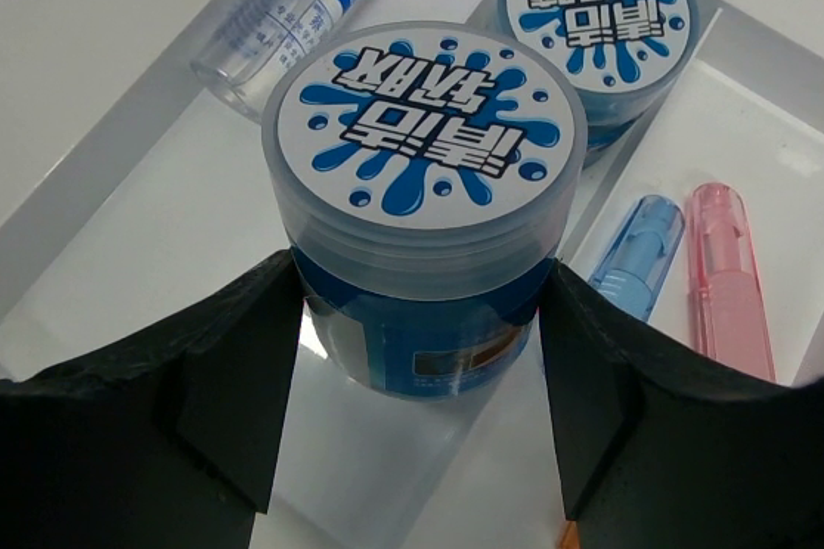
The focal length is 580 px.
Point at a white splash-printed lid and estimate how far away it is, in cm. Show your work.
Pixel: (426, 142)
Edges: (268, 160), (581, 160)
Span in pixels = 581 - 268 = 313 px
Real span ≈ 5.8 cm
Depth = focal length * real span / span in pixels = 580 * 5.8 / 313 = 10.7 cm
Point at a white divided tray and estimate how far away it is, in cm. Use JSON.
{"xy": [383, 475], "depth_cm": 19.9}
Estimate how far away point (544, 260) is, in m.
0.117
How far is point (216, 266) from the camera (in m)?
0.215
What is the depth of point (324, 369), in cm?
20.8
